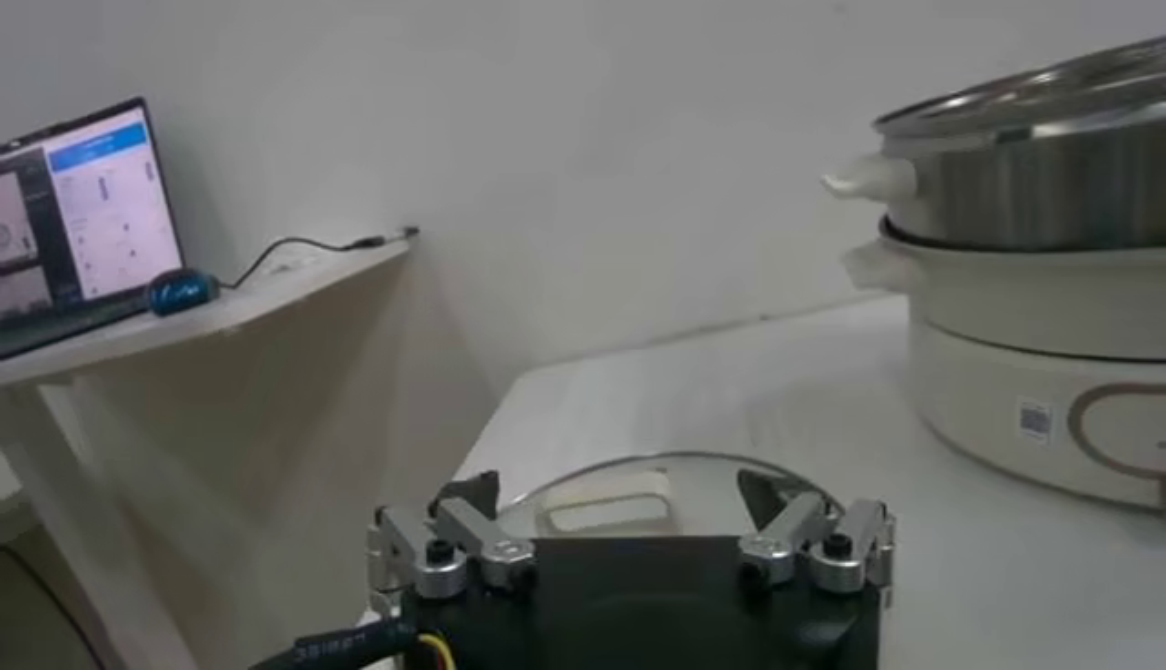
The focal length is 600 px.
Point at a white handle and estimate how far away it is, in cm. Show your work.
Position in the image: (877, 177)
Edges: (822, 178), (915, 178)
Size in the image = 915 - 822 = 93 px
True size ≈ 5.5 cm
Distance from the camera = focal length * true size / size in the image = 600 * 5.5 / 93 = 35.5 cm
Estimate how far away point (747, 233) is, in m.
0.723
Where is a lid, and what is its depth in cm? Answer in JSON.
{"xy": [1017, 106], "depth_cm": 28.0}
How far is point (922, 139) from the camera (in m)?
0.330
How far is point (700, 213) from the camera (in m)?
0.722
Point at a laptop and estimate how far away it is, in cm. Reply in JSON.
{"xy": [86, 219], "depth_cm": 73.4}
